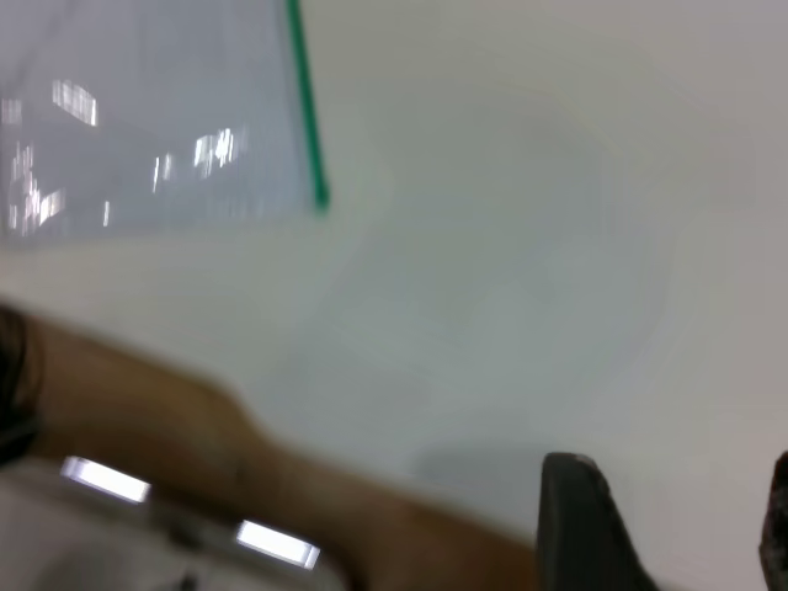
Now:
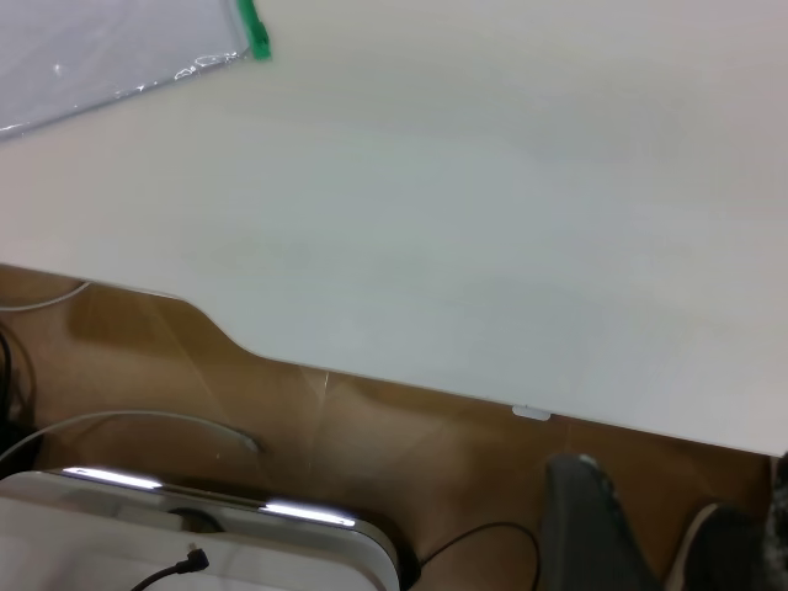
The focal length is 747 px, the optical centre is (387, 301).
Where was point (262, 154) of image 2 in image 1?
[307, 278]
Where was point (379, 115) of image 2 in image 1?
[405, 263]
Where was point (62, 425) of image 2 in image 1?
[60, 418]
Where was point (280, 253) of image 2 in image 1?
[307, 359]
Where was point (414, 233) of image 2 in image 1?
[417, 362]
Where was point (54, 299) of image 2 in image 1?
hidden
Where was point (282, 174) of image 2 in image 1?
[320, 296]
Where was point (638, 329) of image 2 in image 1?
hidden
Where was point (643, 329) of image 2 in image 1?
hidden
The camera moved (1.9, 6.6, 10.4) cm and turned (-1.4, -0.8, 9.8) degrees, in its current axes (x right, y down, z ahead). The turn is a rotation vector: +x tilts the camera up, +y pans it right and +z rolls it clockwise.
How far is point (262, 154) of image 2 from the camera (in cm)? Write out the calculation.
Match in image 1: (307, 278)
Lens distortion: small
With the camera's turn undone = (307, 278) rotated by (1.4, 0.8, -9.8) degrees = (313, 273)
Parallax in y = 273 − 154 = 119 px
Pixels from centre = 273 − 301 = -28 px
Depth = (focal length × move down − pixels from centre × move ahead) ÷ parallax = (747 × 6.6 − (-28) × 10.4) ÷ 119 = (4930.2 − (-291.2)) ÷ 119 = 5221.4 ÷ 119 = 43.9 cm
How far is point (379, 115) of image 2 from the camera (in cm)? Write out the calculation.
Match in image 1: (405, 263)
Lens distortion: small
With the camera's turn undone = (405, 263) rotated by (1.4, 0.8, -9.8) degrees = (407, 241)
Parallax in y = 241 − 115 = 126 px
Pixels from centre = 241 − 301 = -60 px
Depth = (focal length × move down − pixels from centre × move ahead) ÷ parallax = (747 × 6.6 − (-60) × 10.4) ÷ 126 = (4930.2 − (-624)) ÷ 126 = 5554.2 ÷ 126 = 44.1 cm
